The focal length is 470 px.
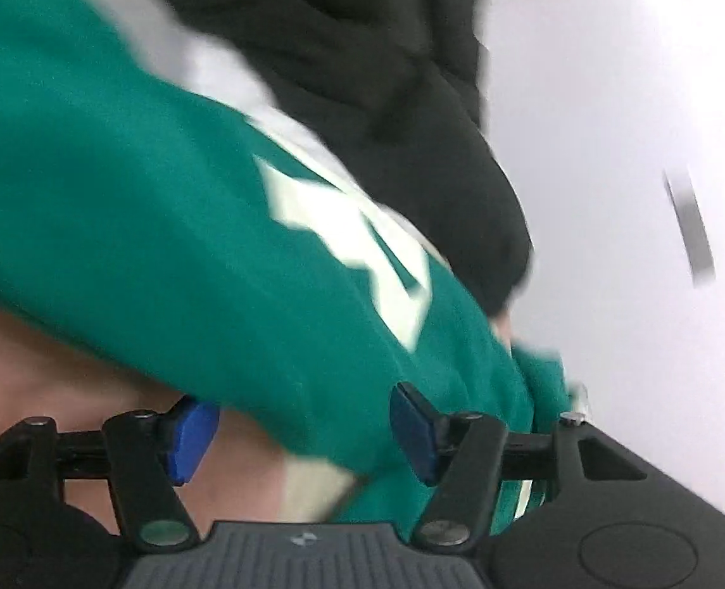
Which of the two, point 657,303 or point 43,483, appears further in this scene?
point 657,303

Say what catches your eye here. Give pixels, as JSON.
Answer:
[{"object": "green sleeve", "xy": [105, 189]}]

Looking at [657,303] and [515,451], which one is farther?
[657,303]

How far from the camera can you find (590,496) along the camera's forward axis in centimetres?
6.7

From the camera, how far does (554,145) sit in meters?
1.360

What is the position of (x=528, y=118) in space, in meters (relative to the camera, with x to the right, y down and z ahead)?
(0.539, -0.552, 1.378)

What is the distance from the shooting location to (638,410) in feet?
4.483

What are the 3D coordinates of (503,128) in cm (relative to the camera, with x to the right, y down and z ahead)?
(46.1, -52.6, 141.9)

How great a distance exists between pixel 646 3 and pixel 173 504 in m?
1.740

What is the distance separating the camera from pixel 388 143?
0.338 metres

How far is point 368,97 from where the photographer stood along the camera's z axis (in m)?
0.307

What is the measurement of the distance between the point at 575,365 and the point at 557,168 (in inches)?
24.75

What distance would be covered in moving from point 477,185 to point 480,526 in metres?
0.367

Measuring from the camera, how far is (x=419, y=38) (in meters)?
0.298

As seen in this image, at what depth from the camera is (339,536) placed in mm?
61

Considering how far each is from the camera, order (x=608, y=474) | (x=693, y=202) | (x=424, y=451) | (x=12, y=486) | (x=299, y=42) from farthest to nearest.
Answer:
(x=693, y=202)
(x=299, y=42)
(x=424, y=451)
(x=608, y=474)
(x=12, y=486)

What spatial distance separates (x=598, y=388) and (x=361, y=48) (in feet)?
4.804

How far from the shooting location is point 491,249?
457 millimetres
